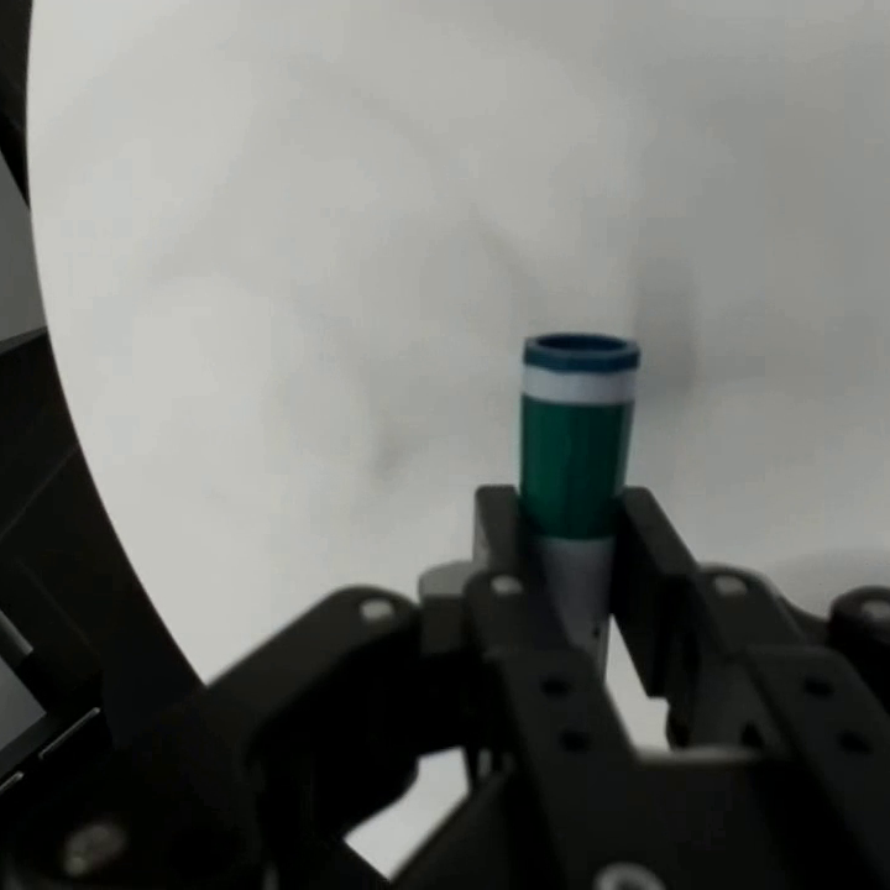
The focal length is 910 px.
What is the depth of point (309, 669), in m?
0.107
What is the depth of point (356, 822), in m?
0.117
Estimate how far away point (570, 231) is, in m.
0.284
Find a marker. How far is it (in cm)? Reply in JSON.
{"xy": [579, 366], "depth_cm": 14.8}
